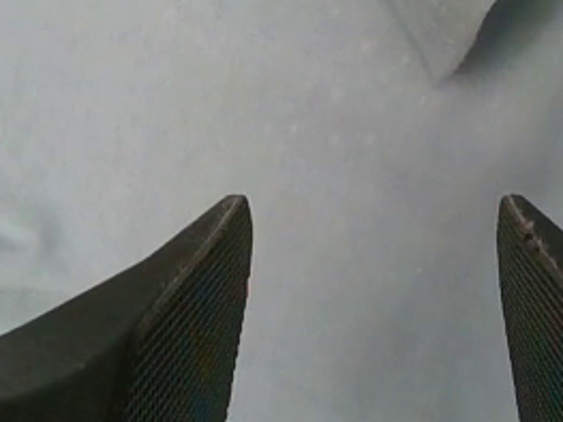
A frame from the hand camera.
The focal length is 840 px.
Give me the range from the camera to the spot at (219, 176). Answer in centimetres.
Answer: 24.3 centimetres
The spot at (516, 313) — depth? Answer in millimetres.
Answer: 125 millimetres
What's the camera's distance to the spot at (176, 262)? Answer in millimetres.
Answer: 112 millimetres
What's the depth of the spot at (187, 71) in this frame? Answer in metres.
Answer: 0.238 metres
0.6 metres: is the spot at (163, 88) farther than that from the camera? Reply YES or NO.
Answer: NO
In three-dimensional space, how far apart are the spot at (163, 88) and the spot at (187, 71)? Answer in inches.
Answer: 0.4 inches
